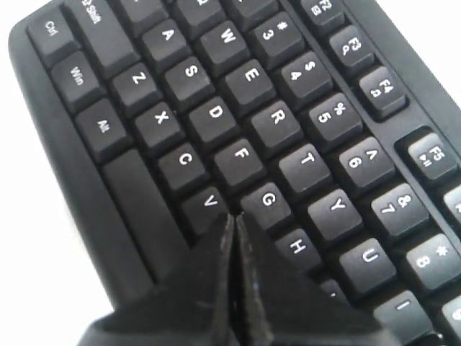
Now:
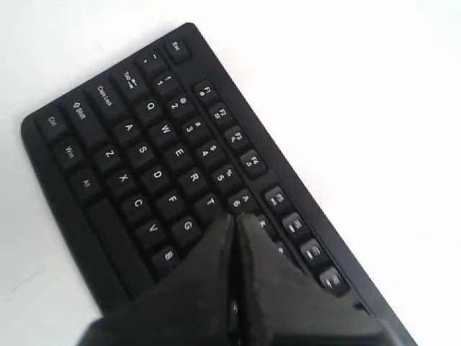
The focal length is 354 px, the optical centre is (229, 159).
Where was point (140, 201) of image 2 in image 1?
[188, 156]
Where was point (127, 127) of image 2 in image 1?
[166, 35]
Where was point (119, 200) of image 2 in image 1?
[154, 153]
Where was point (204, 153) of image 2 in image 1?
[295, 75]
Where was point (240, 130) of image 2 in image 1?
[357, 33]
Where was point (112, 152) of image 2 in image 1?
[143, 75]
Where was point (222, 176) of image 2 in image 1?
[327, 115]
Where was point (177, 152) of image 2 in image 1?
[248, 74]
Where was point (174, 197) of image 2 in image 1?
[245, 151]
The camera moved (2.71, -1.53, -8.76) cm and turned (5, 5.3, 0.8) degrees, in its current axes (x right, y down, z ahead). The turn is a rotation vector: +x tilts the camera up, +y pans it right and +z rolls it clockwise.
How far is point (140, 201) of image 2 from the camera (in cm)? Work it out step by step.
Match in image 1: (188, 156)
Lens distortion: small
Without the rotation = (188, 156) rotated by (-5, -5.3, -0.8) degrees = (154, 188)
Parallax in x = 154 - 140 = 14 px
Pixels from centre = 154 - 229 = -75 px
Depth = (focal length * move right - pixels from centre * move ahead) / parallax = (354 * 2.71 - (-75) * (-8.76)) / 14 = (959.34 - 657) / 14 = 302.34 / 14 = 21.6 cm
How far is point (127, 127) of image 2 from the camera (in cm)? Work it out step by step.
Match in image 1: (166, 35)
Lens distortion: small
Without the rotation = (166, 35) rotated by (-5, -5.3, -0.8) degrees = (132, 68)
Parallax in y = 68 - 127 = -59 px
Pixels from centre = 68 - 159 = -91 px
Depth = (focal length * move down - pixels from centre * move ahead) / parallax = (354 * (-1.53) - (-91) * (-8.76)) / (-59) = (-541.62 - 797.16) / (-59) = -1338.78 / (-59) = 22.7 cm
